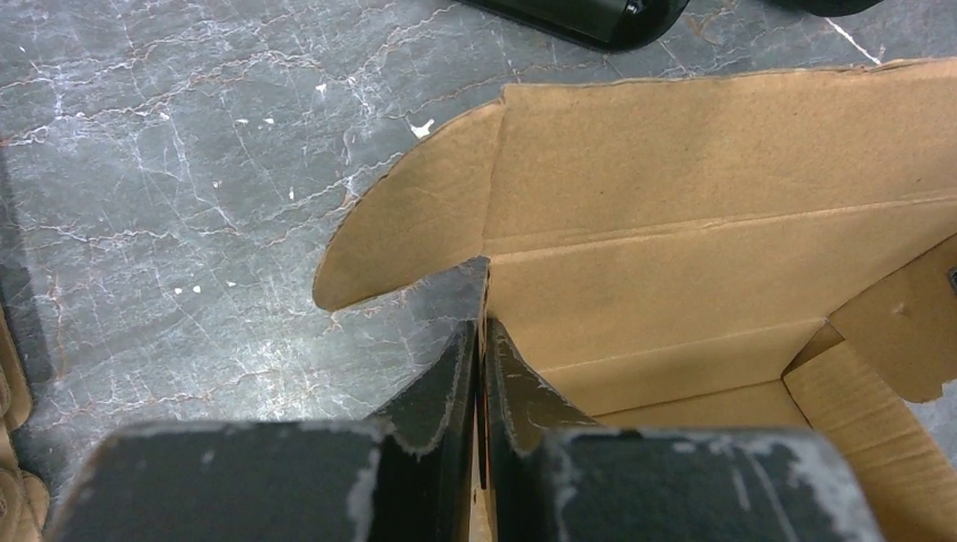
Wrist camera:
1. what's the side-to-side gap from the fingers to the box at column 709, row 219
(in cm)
right: 6.1
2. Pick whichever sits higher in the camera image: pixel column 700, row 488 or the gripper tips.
the gripper tips
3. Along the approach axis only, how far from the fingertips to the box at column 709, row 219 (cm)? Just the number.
1.2
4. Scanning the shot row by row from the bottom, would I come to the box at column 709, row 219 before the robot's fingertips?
no
